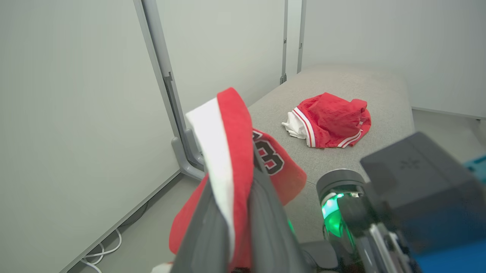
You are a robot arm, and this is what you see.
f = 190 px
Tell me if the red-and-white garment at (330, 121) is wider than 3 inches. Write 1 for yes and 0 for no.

1

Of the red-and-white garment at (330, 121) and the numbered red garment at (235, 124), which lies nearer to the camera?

The numbered red garment.

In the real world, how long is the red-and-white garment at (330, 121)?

23.1 centimetres.

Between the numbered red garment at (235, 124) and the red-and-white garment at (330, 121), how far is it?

42.7 centimetres.

